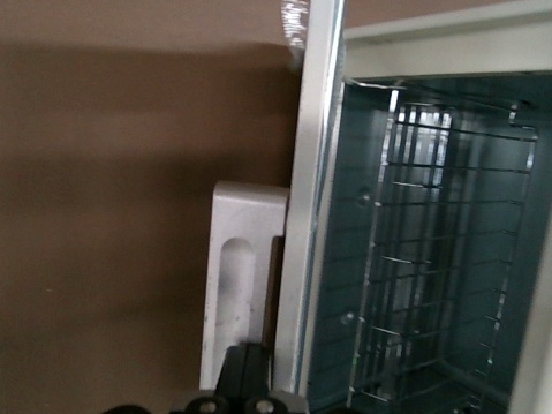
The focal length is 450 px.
pale handle visible? Answer: Yes
How far apart are the point at 451,129 and the point at 423,275 in real space, point to point? Answer: 0.139 meters
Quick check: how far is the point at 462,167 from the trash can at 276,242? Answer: Not found
Could you work out the distance between the point at 165,111 and the point at 201,14? Answer: 0.064 meters
